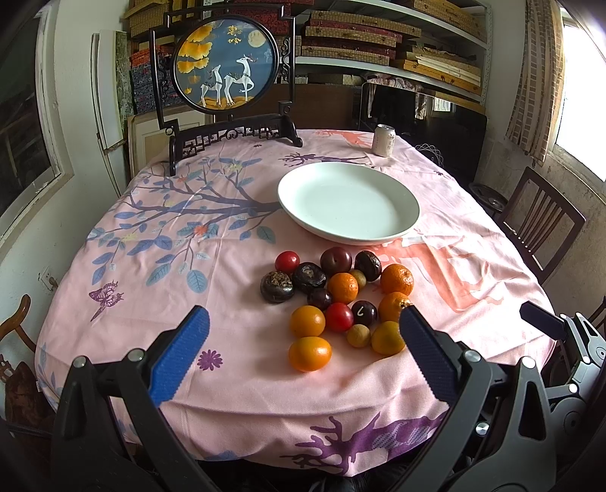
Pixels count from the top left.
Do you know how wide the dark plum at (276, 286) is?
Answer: Roughly 0.038 m.
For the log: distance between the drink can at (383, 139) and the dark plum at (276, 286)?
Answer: Roughly 0.560 m.
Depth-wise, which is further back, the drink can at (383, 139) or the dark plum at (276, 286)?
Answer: The drink can.
